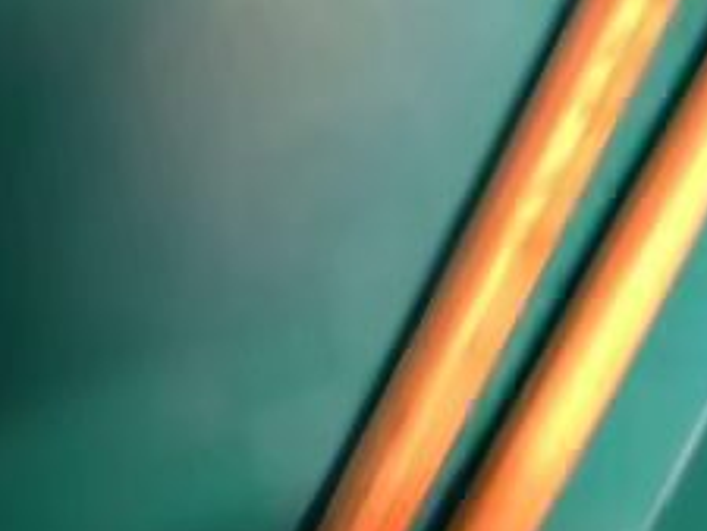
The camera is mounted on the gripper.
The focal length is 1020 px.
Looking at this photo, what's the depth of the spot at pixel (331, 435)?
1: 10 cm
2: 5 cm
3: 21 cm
1
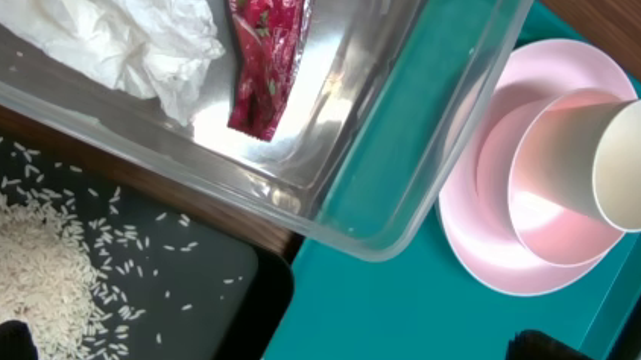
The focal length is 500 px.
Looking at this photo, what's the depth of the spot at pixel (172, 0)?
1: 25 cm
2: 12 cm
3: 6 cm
1
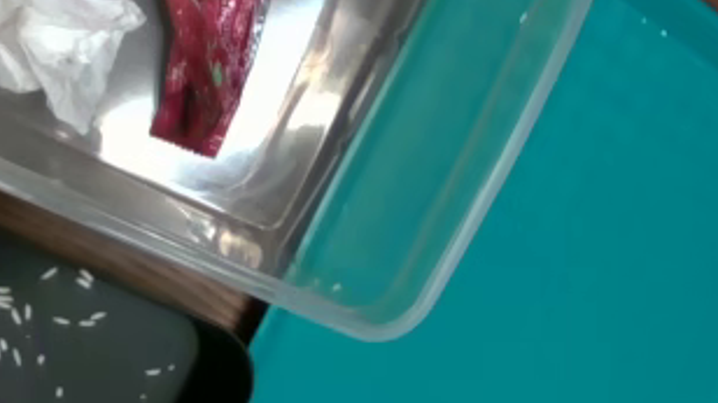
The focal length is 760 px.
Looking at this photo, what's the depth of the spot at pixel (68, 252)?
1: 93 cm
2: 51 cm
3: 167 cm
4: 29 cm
4
